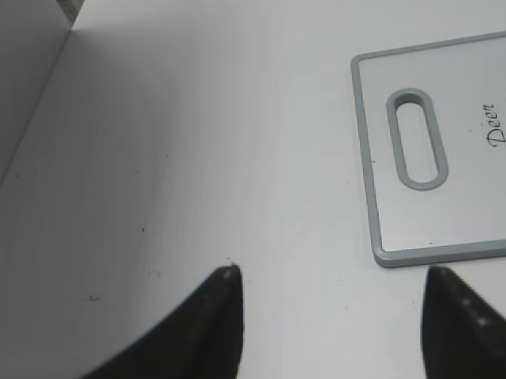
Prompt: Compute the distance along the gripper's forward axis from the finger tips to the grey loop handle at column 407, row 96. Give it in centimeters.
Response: Roughly 33.3 cm

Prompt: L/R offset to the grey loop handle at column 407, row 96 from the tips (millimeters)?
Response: Right by 71 mm

